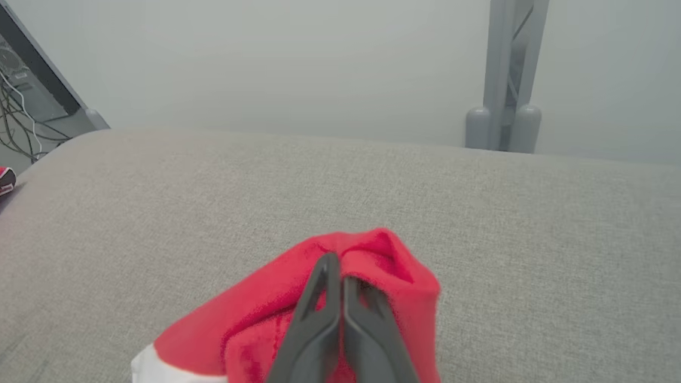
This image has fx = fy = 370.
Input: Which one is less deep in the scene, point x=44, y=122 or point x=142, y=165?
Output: It's point x=142, y=165.
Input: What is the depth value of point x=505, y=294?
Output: 9.8 inches from the camera.
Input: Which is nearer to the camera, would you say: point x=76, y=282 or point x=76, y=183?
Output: Point x=76, y=282 is closest.
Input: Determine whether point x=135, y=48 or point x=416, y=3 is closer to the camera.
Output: Point x=416, y=3 is nearer.
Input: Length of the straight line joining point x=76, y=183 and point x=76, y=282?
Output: 7.5 inches
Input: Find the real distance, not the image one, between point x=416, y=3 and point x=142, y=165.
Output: Approximately 17.3 inches.
